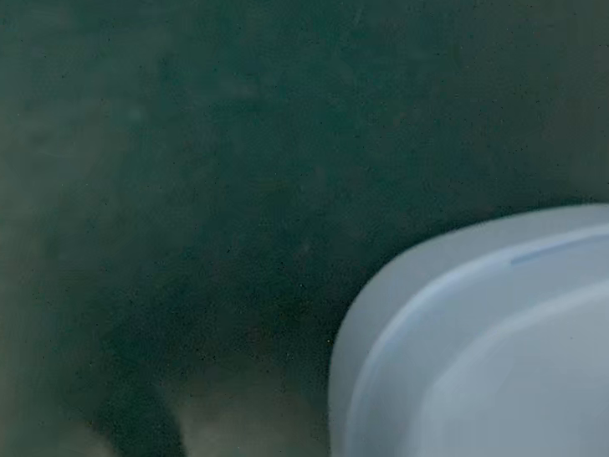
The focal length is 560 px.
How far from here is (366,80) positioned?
10.7 centimetres

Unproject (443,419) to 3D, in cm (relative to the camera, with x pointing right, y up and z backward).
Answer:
(2.1, -2.6, -7.9)

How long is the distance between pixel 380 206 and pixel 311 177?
1.5 cm

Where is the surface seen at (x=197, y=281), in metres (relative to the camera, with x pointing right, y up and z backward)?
(-0.018, -0.009, -0.109)

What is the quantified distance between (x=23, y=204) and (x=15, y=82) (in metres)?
0.017

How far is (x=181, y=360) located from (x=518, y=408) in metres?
0.062

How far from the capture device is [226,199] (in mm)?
107

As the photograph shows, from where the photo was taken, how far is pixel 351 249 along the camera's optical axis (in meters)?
0.113

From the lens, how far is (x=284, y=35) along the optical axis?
0.103m

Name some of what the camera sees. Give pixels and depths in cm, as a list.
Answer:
- light blue alarm [542, 448]: 8.3 cm

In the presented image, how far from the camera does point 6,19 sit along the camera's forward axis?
0.095 meters

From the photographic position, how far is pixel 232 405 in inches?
4.56

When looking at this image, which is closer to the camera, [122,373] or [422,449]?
[422,449]

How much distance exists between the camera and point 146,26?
99 mm

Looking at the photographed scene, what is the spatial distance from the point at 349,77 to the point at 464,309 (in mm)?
46

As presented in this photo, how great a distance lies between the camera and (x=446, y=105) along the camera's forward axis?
111 millimetres

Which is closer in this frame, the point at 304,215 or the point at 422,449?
the point at 422,449
